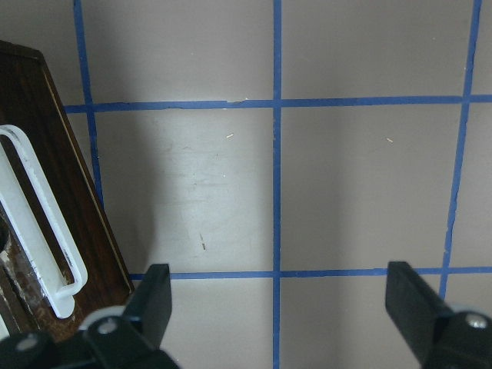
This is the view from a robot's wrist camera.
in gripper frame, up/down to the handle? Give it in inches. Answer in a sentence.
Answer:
Aligning the fingers with the handle, as seen in the wrist camera, takes a vertical move of 3.8 in down.
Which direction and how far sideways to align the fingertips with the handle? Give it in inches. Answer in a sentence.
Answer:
Centering the tool tip on the handle calls for a sideways translation of 7.6 in left.
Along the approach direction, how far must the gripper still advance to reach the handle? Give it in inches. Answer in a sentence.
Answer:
Along the tool axis, the handle sits beyond the tool tip by 5.9 in.
